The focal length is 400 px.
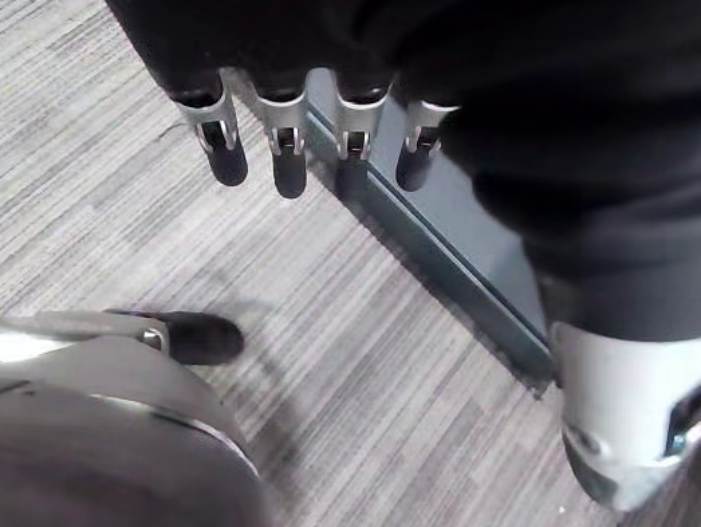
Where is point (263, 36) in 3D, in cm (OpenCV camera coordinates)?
(-1.6, -4.1, 7.7)

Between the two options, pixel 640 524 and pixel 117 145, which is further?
pixel 640 524

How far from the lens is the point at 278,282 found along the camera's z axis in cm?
58.5

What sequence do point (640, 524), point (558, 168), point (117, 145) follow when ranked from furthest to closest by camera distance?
point (640, 524)
point (117, 145)
point (558, 168)

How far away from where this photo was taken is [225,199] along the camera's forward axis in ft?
1.919

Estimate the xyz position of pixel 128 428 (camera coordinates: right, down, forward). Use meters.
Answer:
(-0.075, 0.056, 0.132)

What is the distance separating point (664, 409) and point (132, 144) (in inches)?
24.82

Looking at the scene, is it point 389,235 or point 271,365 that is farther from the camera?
point 389,235

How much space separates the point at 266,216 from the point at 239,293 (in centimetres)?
11.9

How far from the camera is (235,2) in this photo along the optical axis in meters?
0.069

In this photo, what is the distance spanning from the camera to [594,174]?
2.41 inches

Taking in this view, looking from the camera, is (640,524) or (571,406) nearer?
(571,406)

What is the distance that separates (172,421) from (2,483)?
6.8 centimetres

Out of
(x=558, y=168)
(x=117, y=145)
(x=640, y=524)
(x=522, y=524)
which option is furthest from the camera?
(x=640, y=524)

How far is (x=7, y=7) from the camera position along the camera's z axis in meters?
0.547

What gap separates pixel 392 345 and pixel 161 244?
360 millimetres

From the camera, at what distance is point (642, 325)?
0.074 m

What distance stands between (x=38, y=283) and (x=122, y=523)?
52.3 cm

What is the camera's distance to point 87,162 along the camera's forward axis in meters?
0.541

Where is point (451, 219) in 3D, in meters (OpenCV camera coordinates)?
(0.127, -0.055, 0.528)

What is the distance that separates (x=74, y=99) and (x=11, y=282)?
0.834ft

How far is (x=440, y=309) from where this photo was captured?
2.132 ft

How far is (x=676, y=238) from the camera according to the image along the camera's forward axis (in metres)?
0.063
